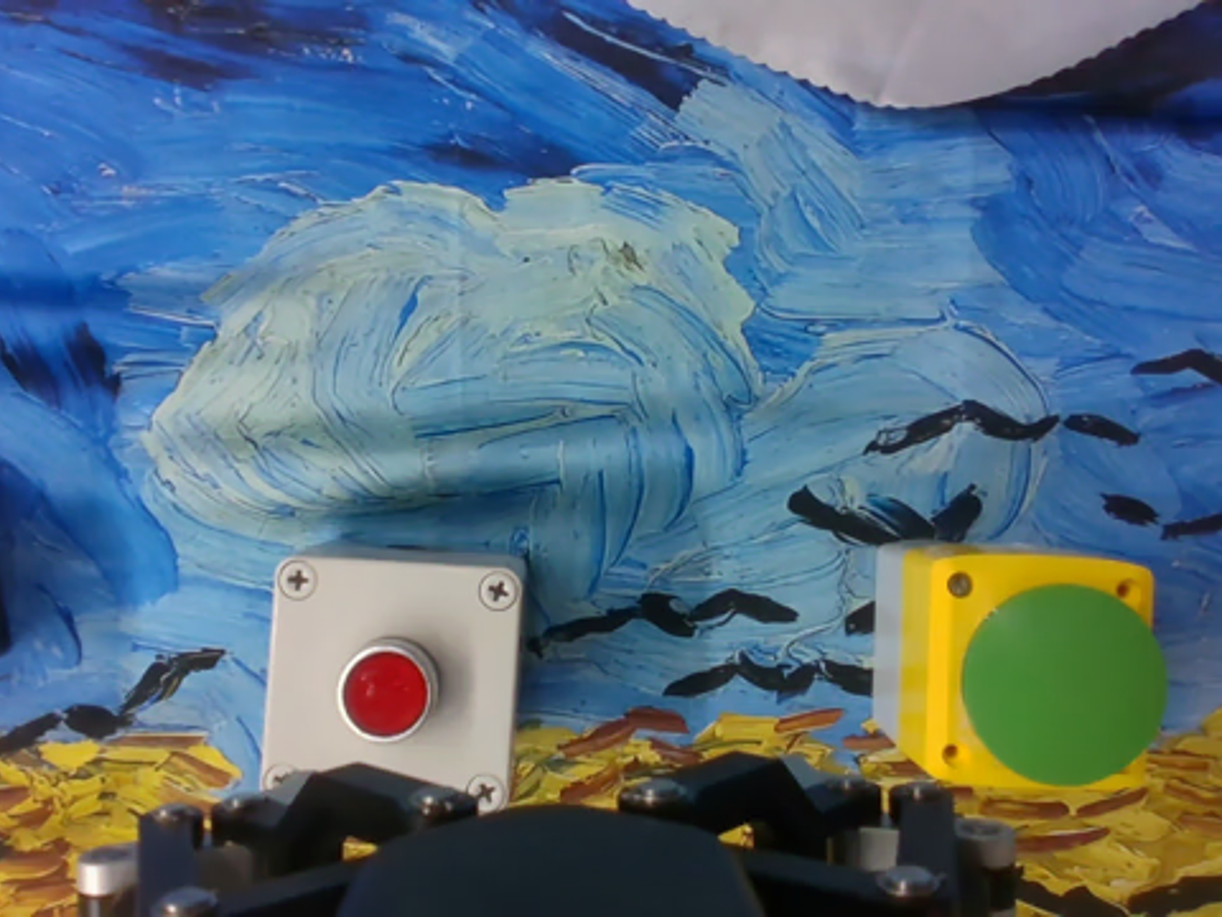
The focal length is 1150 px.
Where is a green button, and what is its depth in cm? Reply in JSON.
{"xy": [1065, 663], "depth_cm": 34.1}
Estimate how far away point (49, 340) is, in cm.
41.7
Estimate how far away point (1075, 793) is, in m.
0.426
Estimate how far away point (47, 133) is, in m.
0.418
